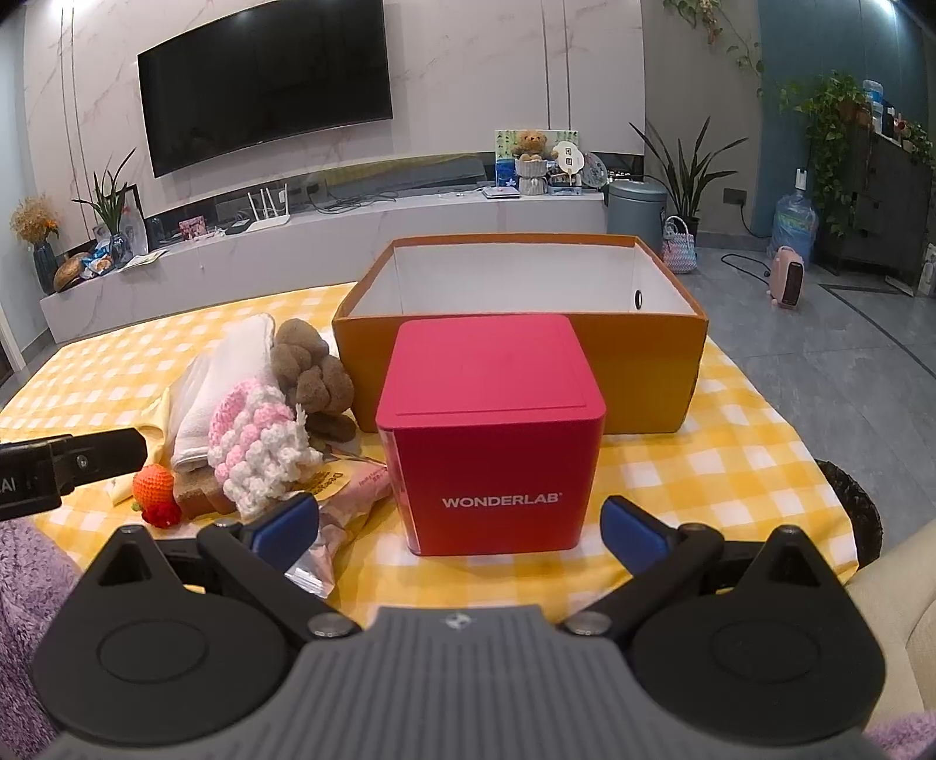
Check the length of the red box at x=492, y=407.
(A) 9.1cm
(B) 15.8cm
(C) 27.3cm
(B) 15.8cm
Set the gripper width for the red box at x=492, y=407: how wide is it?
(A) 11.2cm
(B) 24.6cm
(A) 11.2cm
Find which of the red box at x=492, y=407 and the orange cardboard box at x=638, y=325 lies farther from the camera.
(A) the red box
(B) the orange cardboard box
(B) the orange cardboard box
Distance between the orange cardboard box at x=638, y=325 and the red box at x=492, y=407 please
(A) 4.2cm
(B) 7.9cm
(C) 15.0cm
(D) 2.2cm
(C) 15.0cm
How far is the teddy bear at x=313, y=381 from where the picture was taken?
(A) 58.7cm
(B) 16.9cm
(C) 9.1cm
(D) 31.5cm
(D) 31.5cm
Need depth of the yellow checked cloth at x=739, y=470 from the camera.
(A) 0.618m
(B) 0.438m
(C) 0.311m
(C) 0.311m
